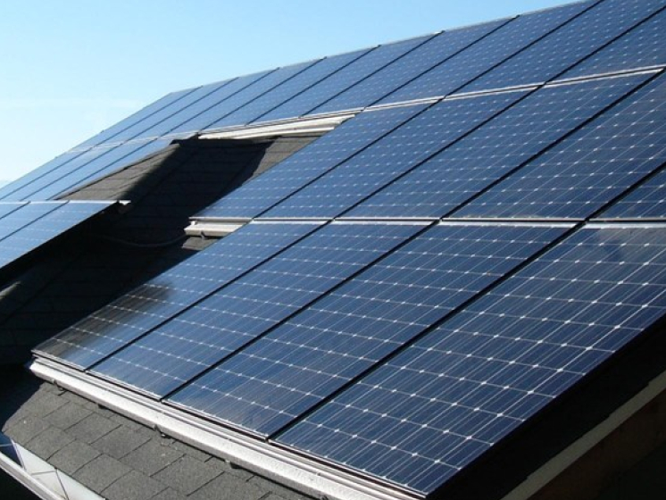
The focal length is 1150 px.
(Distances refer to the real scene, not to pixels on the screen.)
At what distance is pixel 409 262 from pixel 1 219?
28.1 feet

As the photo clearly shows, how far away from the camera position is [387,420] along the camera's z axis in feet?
18.1

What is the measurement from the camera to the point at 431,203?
8502 millimetres

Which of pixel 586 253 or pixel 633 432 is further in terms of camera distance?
pixel 586 253

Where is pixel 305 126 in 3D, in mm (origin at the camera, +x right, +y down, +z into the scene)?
(-332, -1505, 13945)

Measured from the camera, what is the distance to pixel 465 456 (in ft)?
15.8

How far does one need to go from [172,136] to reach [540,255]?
35.8 feet

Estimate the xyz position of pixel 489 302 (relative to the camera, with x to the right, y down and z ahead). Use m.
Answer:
(0.84, 0.28, 6.30)

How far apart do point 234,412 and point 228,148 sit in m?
8.20

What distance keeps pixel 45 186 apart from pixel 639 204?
11.5 meters

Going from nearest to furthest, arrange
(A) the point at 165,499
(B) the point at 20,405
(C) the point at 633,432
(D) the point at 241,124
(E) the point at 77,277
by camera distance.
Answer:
1. (C) the point at 633,432
2. (A) the point at 165,499
3. (B) the point at 20,405
4. (E) the point at 77,277
5. (D) the point at 241,124

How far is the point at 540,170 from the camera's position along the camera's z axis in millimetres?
8057

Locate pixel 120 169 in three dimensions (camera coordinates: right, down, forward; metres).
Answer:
(-2.68, -1.02, 14.33)

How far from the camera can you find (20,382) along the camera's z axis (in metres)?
9.43

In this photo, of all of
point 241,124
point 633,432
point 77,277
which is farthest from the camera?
point 241,124

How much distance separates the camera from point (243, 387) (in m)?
6.75

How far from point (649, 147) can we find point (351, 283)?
82.8 inches

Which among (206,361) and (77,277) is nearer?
(206,361)

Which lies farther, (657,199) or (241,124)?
(241,124)

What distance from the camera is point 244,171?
13.5 meters

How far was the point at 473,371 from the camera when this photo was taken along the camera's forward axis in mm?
5570

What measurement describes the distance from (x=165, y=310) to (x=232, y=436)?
2863 mm

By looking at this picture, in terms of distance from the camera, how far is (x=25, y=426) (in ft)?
27.5
